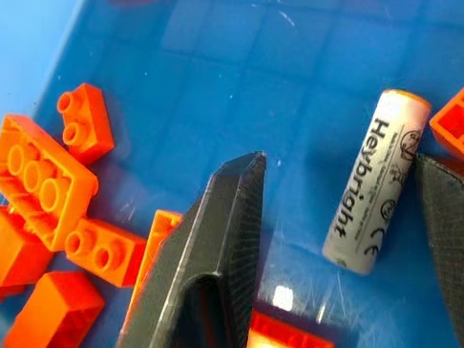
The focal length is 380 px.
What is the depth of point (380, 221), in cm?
9.9
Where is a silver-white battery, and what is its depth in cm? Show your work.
Location: (376, 181)
Edge pixels: (344, 266), (408, 92)
Size in pixels = sqrt((408 - 344)^2 + (266 - 92)^2) = 185 px
Physical size ≈ 4.9 cm
Distance = focal length * physical size / size in pixels = 380 * 4.9 / 185 = 10.1 cm
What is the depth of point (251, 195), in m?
0.09
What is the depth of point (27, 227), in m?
0.15
